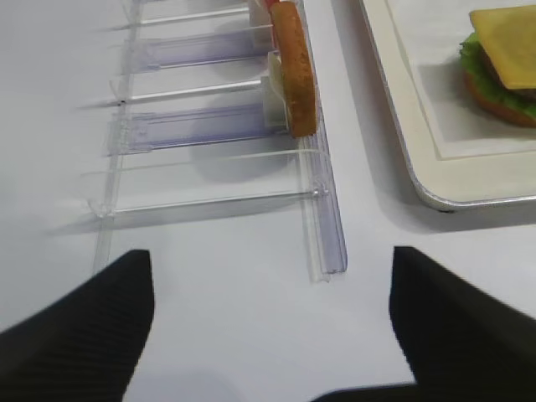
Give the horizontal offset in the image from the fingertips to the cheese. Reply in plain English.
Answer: Probably 0.183 meters right.
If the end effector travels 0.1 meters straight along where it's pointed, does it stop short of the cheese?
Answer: Yes.
